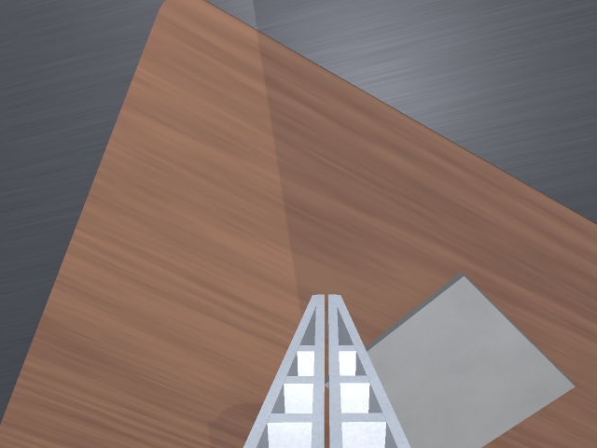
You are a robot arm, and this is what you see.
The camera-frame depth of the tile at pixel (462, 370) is 27.6 centimetres.
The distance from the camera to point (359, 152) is 23.5 centimetres.
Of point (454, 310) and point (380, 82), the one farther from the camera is point (454, 310).
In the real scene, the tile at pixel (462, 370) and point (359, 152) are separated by 13.6 centimetres, point to point.
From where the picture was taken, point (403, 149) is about 23.3 centimetres away.
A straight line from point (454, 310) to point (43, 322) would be 22.0 centimetres long.
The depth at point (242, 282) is 26.7 centimetres.
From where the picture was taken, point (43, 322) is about 28.4 centimetres away.
